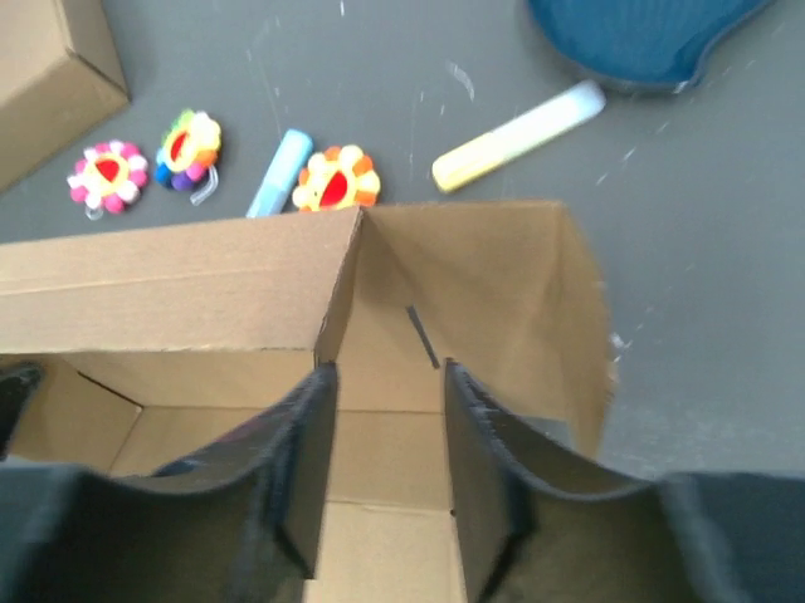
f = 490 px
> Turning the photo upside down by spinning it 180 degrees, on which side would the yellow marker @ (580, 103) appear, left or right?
Left.
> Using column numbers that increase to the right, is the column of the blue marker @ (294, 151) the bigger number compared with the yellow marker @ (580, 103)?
No.
